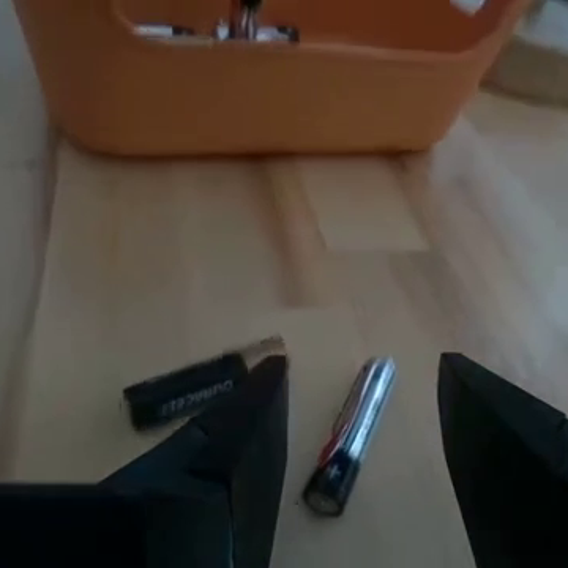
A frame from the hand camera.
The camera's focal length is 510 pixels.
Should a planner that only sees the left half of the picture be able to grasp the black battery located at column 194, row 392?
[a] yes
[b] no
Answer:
a
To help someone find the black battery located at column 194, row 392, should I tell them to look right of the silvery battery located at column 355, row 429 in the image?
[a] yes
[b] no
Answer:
b
